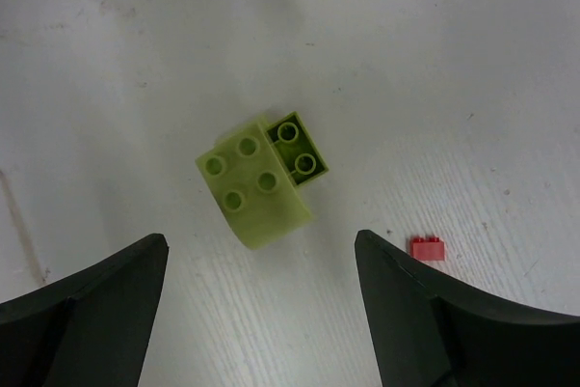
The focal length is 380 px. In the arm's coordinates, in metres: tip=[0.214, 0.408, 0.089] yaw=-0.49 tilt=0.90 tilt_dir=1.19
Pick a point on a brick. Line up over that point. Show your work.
Brick: at (257, 183)
Spot straight below the gripper: (264, 237)
Gap right in the image ≈ -0.001 m
Gap up in the image ≈ 0.022 m
Image right, in the arm's axes = (cos(yaw), sin(yaw)) = (cos(-0.49), sin(-0.49)) = (0.882, -0.471)
Image up, in the arm's axes = (-sin(yaw), cos(yaw)) = (0.471, 0.882)
Move = gap right × image right + gap up × image up = -0.001 × (0.882, -0.471) + 0.022 × (0.471, 0.882) = (0.009, 0.020) m
New position = tip + move = (0.214, 0.408) + (0.009, 0.020) = (0.223, 0.428) m
Distance to move = √(0.009² + 0.020²) = 0.022 m
Already lined up (within 0.02 m)? 0.022 ≥ 0.02, so no
